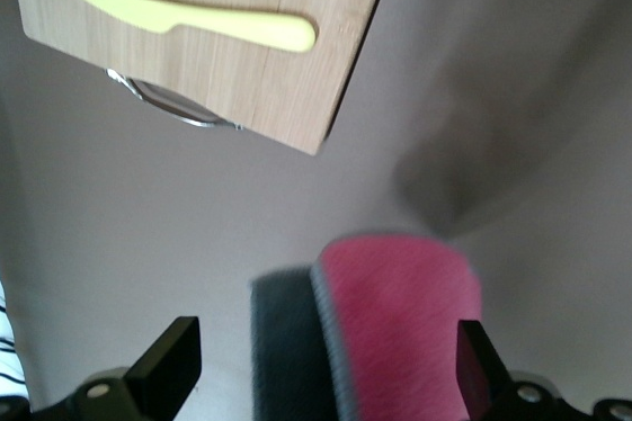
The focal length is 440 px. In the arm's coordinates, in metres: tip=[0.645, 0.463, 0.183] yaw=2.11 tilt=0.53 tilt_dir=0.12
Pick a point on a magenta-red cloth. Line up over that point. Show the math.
Magenta-red cloth: at (401, 290)
Going straight down, the gripper lands at: (402, 111)
Error right in the image ~ 0.021 m
Error up in the image ~ -0.025 m
Image right, in the arm's axes = (cos(yaw), sin(yaw)) = (cos(2.11), sin(2.11)) = (-0.513, 0.858)
Image up, in the arm's axes = (-sin(yaw), cos(yaw)) = (-0.858, -0.513)
Move = error right * image right + error up * image up = 0.021 * (-0.513, 0.858) + (-0.025) * (-0.858, -0.513) = (0.011, 0.031) m
New position = tip + move = (0.645, 0.463) + (0.011, 0.031) = (0.656, 0.494) m
Distance to move = sqrt(0.011**2 + 0.031**2) = 0.033 m
Lined up already (within 0.02 m)? 0.033 >= 0.02, so no
